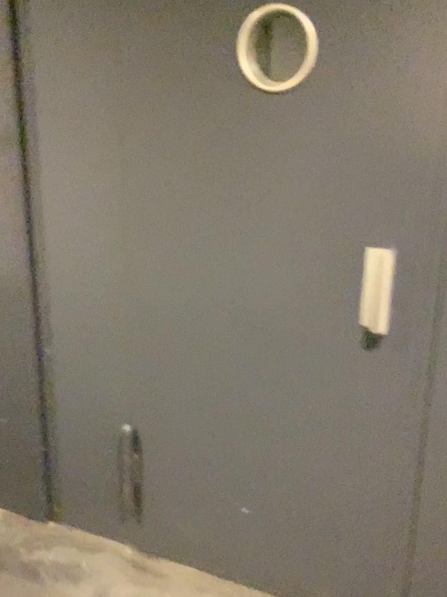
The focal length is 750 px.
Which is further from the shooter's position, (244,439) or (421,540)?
(244,439)

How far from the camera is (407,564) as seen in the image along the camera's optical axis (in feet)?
6.62

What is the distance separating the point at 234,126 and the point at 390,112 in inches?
15.6

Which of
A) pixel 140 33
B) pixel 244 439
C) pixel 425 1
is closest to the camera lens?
pixel 425 1

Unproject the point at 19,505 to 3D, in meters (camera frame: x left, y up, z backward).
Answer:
(0.73, -0.73, -2.60)

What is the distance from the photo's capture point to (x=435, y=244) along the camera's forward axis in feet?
5.77

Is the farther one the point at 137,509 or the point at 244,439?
the point at 137,509

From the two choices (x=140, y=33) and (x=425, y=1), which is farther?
(x=140, y=33)

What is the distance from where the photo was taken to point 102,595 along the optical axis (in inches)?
87.3

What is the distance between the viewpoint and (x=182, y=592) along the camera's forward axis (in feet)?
7.37

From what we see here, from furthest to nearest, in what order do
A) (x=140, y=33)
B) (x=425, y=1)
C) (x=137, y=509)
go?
1. (x=137, y=509)
2. (x=140, y=33)
3. (x=425, y=1)

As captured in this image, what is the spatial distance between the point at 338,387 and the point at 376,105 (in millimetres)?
715

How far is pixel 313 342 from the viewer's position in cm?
196

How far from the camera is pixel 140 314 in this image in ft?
7.19

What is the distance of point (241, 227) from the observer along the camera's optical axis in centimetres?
197

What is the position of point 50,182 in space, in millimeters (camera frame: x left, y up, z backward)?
(512, 342, -2205)

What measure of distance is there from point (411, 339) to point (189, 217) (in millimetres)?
668

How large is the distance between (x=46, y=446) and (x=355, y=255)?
50.5 inches

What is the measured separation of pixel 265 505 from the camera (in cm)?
217

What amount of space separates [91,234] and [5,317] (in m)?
0.46

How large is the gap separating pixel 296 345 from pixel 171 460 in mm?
595

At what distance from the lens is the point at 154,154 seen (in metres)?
2.03

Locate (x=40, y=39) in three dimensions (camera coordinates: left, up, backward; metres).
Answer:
(0.51, 0.72, -2.09)
